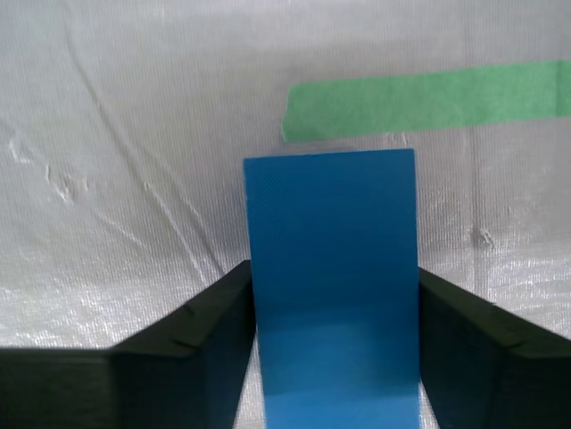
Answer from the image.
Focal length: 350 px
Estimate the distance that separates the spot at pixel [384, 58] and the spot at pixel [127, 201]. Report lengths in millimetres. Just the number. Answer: 96
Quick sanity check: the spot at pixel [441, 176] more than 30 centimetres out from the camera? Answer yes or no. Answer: no
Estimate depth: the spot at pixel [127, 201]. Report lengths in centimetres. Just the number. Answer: 11.4
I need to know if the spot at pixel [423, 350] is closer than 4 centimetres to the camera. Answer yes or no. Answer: no
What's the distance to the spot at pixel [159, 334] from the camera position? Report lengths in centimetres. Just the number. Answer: 6.1
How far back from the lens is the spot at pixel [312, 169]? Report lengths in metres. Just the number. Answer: 0.082
